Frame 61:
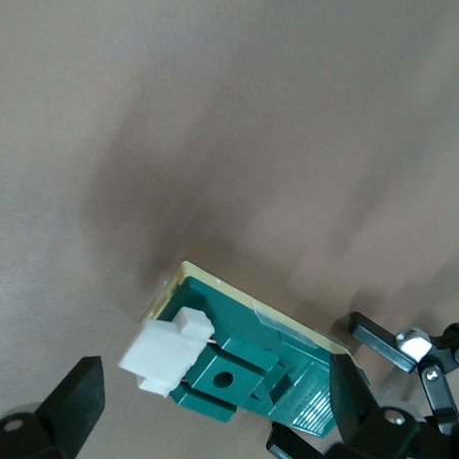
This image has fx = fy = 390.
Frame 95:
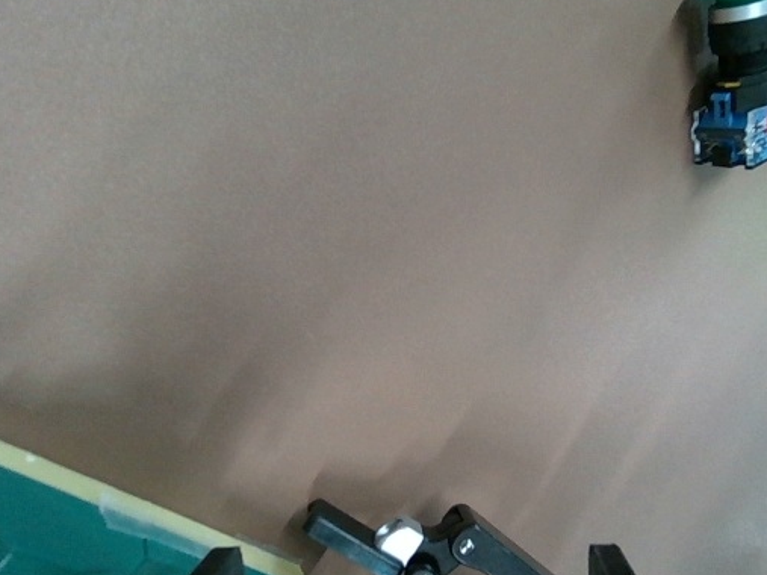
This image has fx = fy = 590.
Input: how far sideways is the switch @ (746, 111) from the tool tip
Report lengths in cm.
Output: Right by 13.5 cm.
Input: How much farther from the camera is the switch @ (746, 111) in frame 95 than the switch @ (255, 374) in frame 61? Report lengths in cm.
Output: 7.8 cm.
